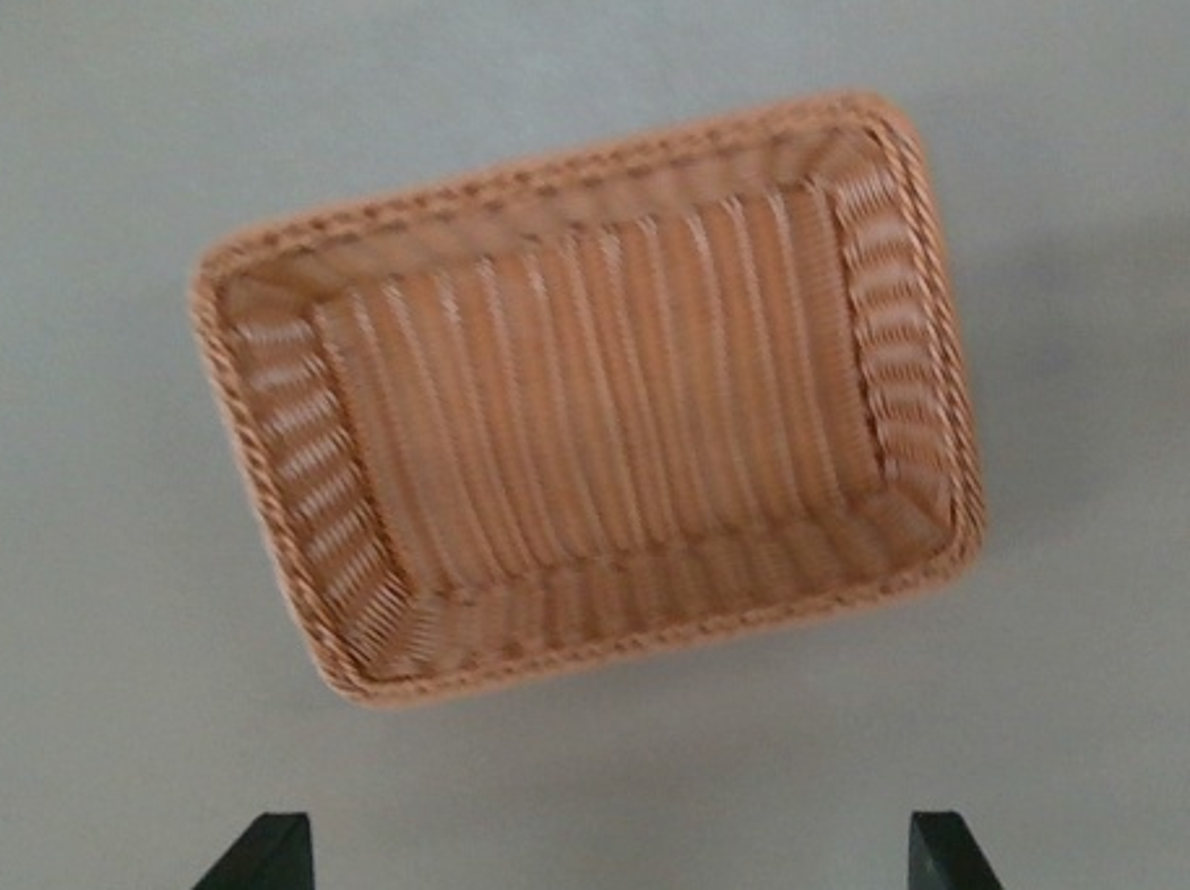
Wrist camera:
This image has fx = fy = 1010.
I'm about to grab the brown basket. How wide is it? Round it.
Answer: 0.24 m
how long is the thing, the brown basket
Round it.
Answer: 0.34 m
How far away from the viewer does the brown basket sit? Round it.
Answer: 0.53 m
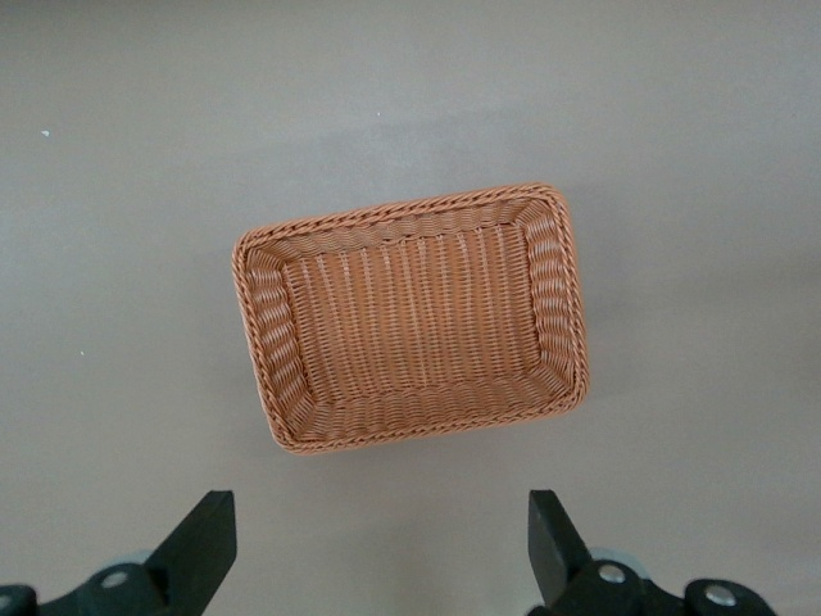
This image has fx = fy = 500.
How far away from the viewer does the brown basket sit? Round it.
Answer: 0.56 m
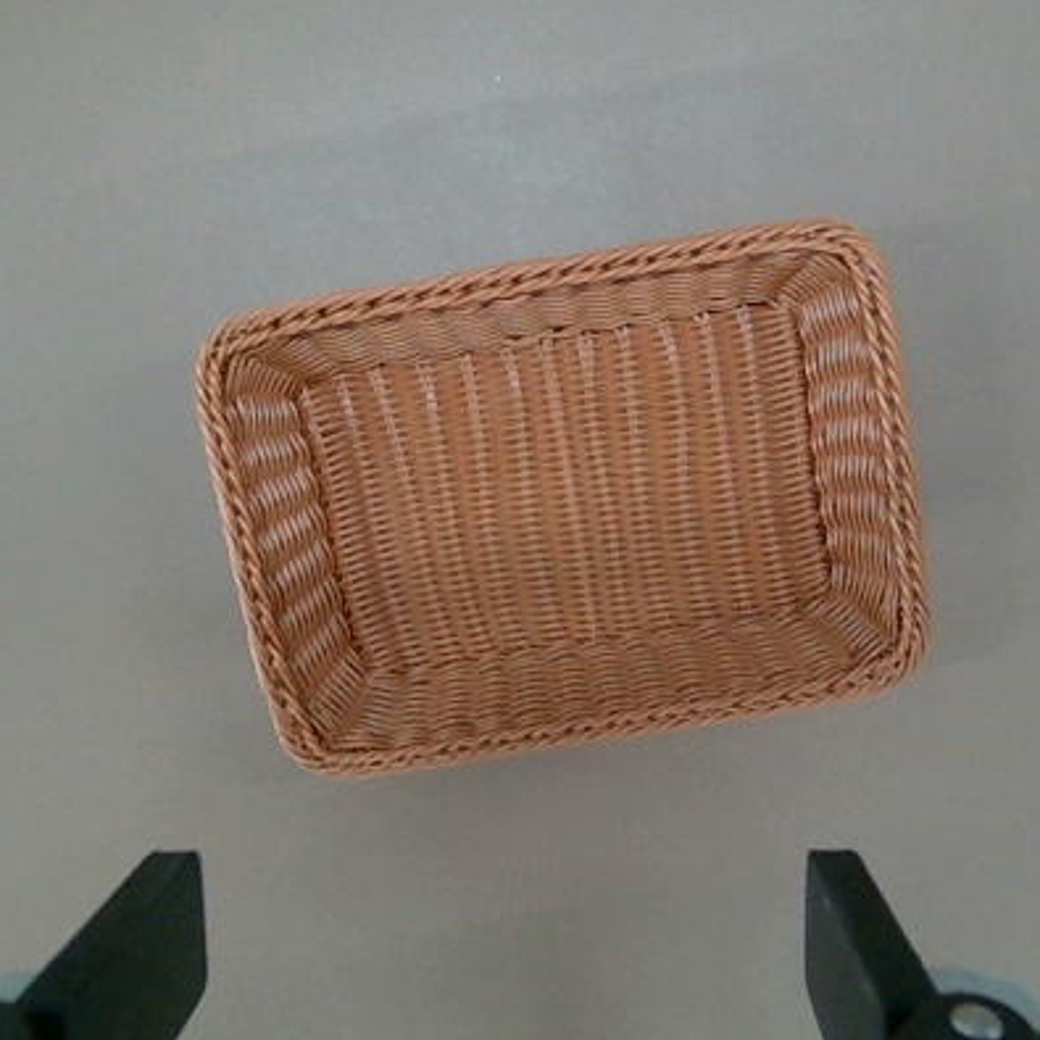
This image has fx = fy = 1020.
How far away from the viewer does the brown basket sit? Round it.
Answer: 0.56 m
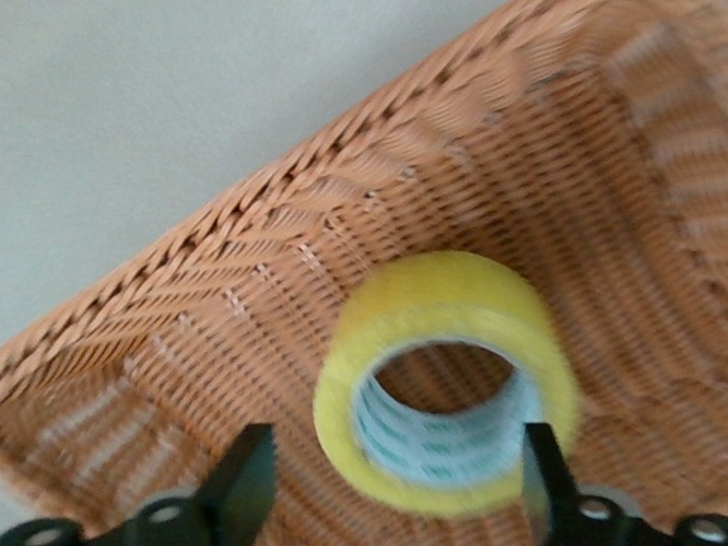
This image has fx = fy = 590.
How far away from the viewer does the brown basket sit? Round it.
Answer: 0.25 m
